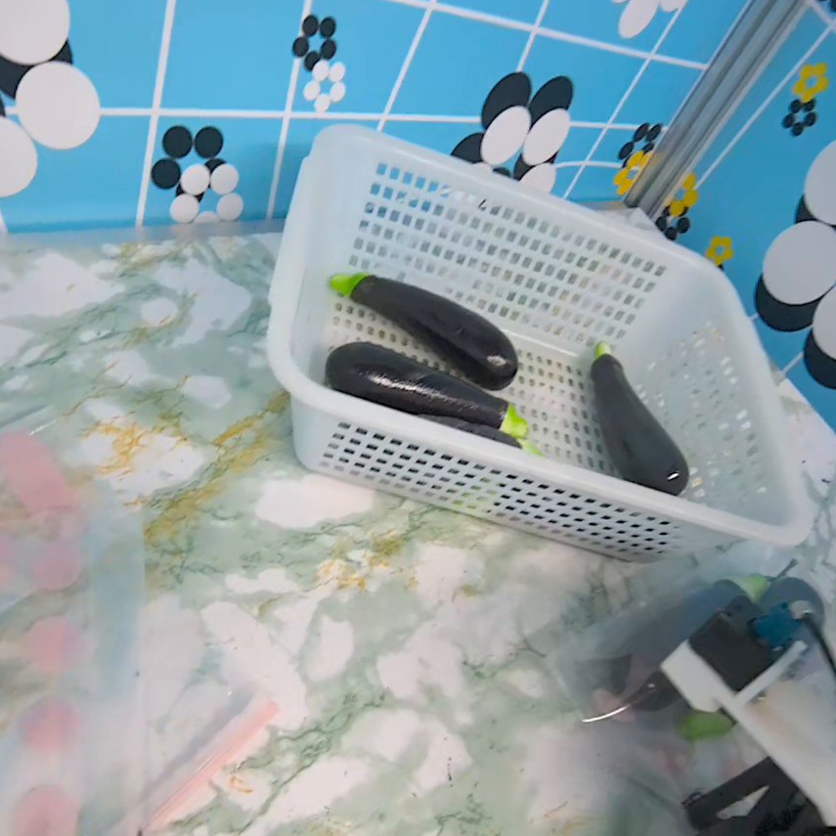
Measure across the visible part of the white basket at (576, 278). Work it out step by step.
True size: about 35.5 cm
Opposite edges: (273, 280), (784, 427)
Size in pixels = sqrt((784 - 273)^2 + (427 - 280)^2) = 532 px
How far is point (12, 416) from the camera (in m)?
0.412
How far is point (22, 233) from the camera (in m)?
0.511
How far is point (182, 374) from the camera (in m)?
0.466
